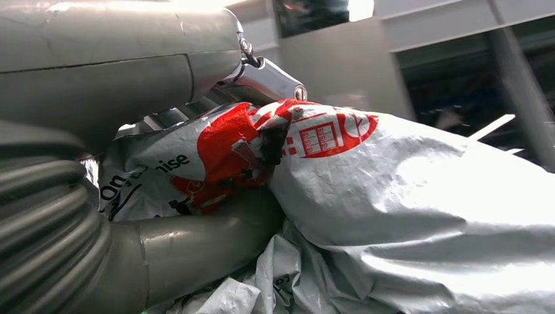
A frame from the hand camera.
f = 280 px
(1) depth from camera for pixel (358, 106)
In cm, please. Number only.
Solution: 37
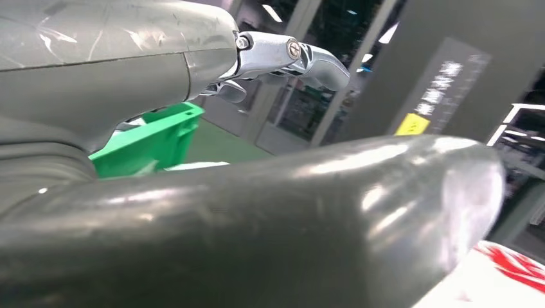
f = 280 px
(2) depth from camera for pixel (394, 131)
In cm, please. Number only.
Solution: 32
